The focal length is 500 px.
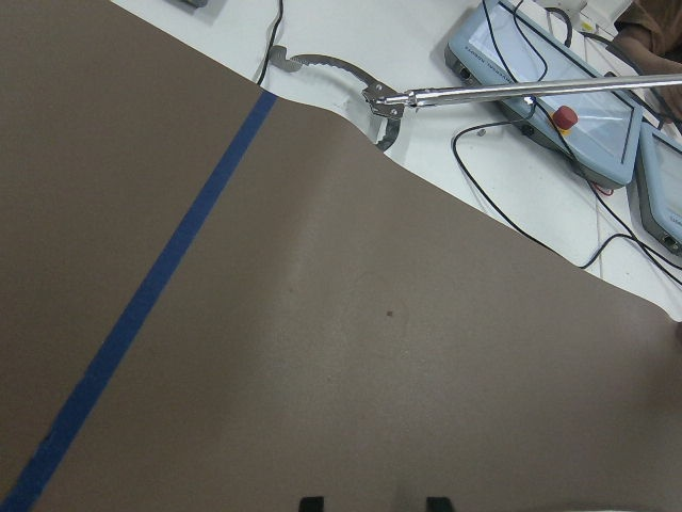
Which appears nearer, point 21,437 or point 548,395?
point 21,437

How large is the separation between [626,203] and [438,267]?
482 millimetres

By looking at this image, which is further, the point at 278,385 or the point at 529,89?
the point at 529,89

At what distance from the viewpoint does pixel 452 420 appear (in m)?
0.27

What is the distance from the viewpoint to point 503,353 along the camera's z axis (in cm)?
30.6

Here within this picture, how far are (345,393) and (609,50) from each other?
96.1 cm

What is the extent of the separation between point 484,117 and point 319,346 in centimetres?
47.1

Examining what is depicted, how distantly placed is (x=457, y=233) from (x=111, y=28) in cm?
25.5

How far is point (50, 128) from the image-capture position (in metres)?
0.25

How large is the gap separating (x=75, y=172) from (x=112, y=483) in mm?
147

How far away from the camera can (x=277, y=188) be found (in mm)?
294

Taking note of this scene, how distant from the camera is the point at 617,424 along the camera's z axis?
31.8cm

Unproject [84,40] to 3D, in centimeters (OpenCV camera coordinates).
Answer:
(-15.0, -12.8, 28.8)

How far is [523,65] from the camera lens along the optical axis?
665 mm

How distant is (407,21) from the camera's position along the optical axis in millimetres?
660

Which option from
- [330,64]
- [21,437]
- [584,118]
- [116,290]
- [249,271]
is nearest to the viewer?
[21,437]

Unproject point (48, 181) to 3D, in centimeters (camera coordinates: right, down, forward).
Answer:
(-14.1, -3.7, 23.7)

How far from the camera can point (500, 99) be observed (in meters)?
0.60

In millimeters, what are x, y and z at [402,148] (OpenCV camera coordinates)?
(65, -118, 530)

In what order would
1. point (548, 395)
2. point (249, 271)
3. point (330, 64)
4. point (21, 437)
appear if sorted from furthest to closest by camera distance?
point (330, 64)
point (548, 395)
point (249, 271)
point (21, 437)

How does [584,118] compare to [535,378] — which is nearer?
[535,378]

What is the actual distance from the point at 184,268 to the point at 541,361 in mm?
226

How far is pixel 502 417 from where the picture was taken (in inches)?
11.13
